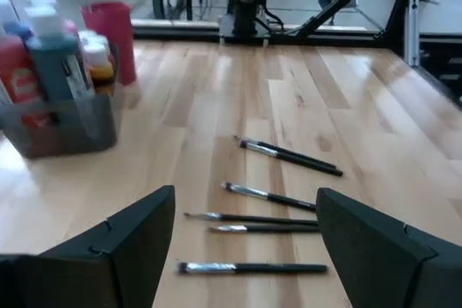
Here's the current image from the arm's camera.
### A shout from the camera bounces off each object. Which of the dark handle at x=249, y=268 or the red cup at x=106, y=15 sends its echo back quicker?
The dark handle

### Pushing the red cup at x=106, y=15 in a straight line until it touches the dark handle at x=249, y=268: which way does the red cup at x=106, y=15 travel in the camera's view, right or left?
Right

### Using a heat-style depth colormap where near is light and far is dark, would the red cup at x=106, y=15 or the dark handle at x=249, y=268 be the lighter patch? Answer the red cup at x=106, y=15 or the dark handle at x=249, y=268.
The dark handle

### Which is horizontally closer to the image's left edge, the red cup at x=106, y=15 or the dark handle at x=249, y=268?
The red cup

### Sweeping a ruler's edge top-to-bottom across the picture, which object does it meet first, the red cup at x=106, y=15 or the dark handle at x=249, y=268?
The red cup

